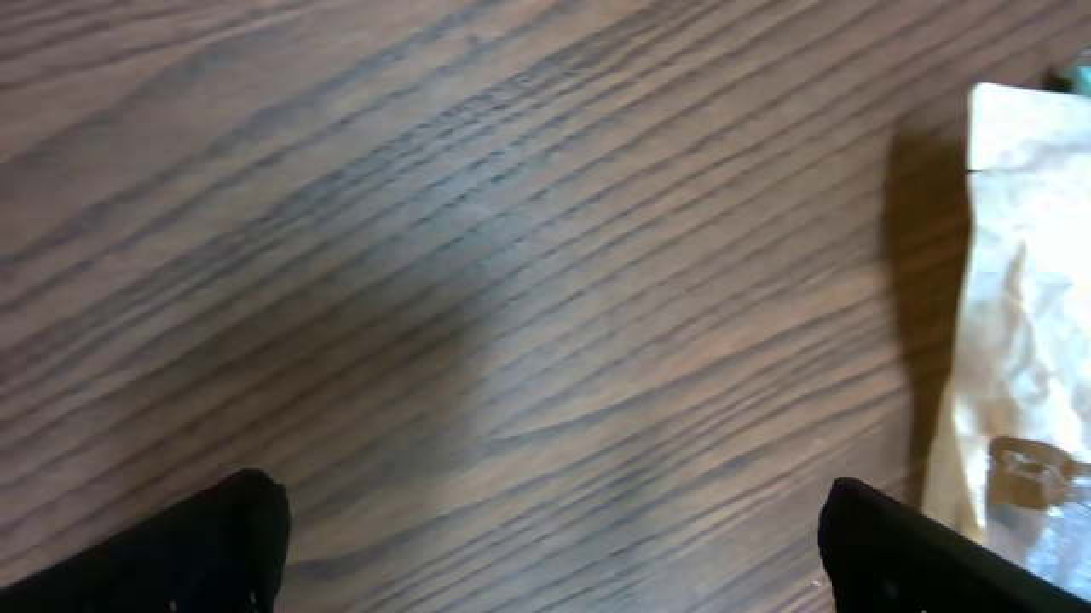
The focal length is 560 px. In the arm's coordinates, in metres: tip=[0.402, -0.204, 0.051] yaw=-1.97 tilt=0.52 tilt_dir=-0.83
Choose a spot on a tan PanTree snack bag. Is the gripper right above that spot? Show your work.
Tan PanTree snack bag: at (1023, 324)
Going straight down, the gripper lands at: (494, 434)
Error right in the picture ≈ 0.138 m
Error up in the picture ≈ 0.031 m
Picture right, in the arm's axes = (cos(yaw), sin(yaw)) = (cos(-1.97), sin(-1.97)) = (-0.389, -0.921)
Picture up, in the arm's axes = (-sin(yaw), cos(yaw)) = (0.921, -0.389)
Move = error right × picture right + error up × picture up = 0.138 × (-0.389, -0.921) + 0.031 × (0.921, -0.389) = (-0.025, -0.139) m
Target = tip + move = (0.402, -0.204) + (-0.025, -0.139) = (0.377, -0.343) m
Distance to move = √((-0.025)² + (-0.139)²) = 0.141 m
Lined up (within 0.02 m)? 0.141 ≥ 0.02, so no
